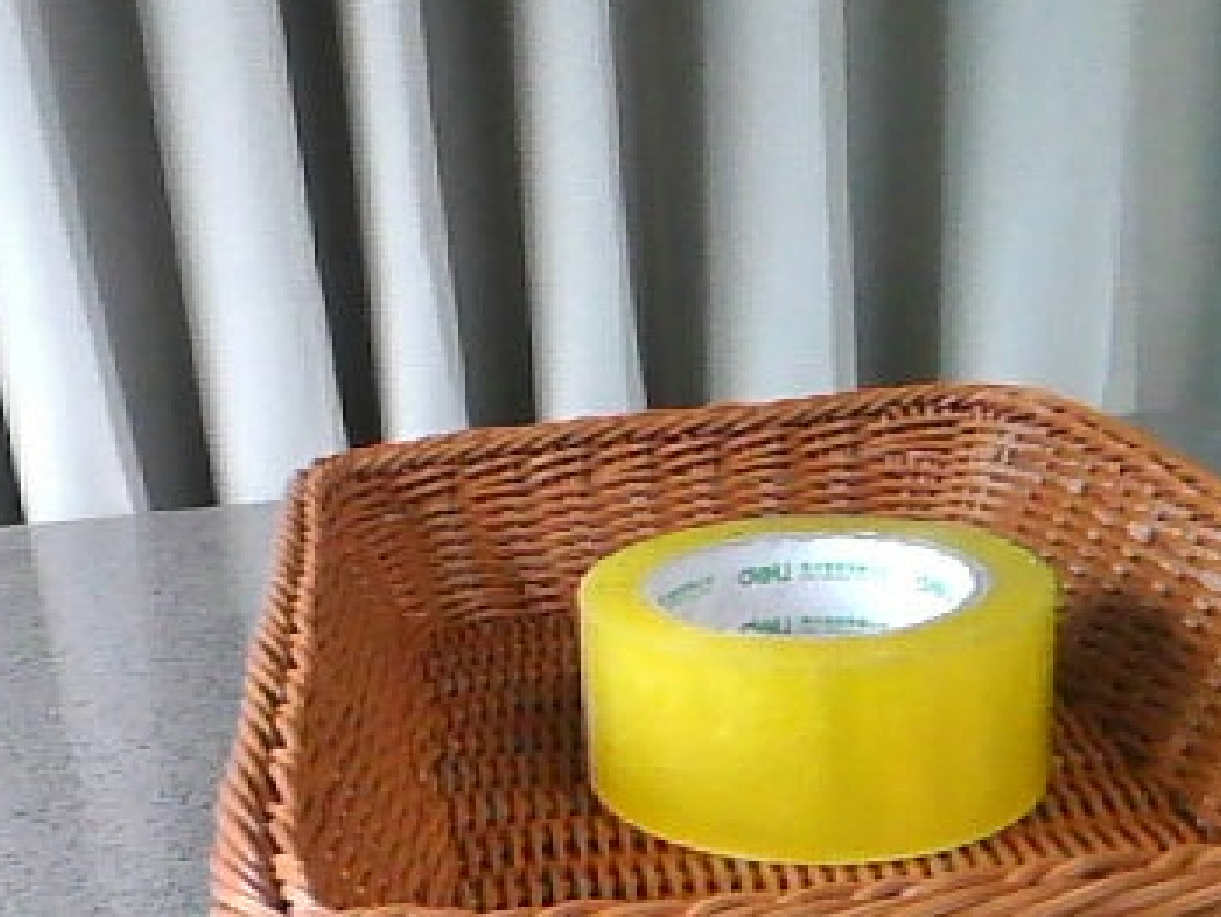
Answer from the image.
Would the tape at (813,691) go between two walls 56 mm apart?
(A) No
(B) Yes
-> (A)
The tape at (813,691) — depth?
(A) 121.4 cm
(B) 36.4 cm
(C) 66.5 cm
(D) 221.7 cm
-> (B)
